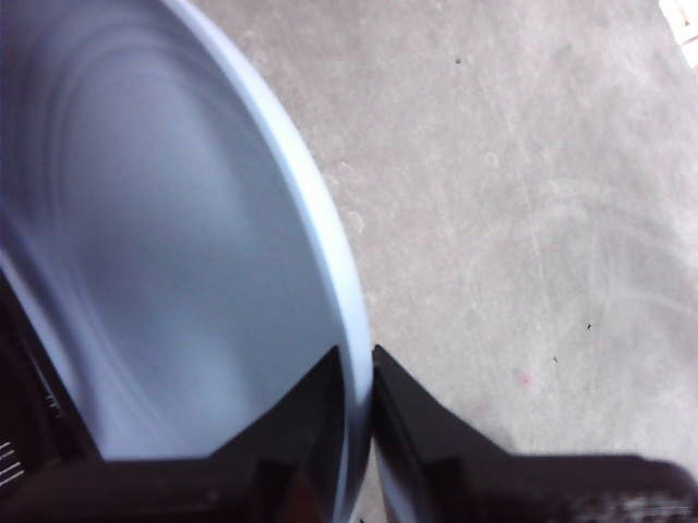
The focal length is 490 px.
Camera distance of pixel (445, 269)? 35.9 centimeters
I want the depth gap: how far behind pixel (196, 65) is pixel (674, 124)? 42.2 centimeters
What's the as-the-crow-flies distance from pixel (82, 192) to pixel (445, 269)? 24.8 centimeters
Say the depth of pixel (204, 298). 16.0 centimeters
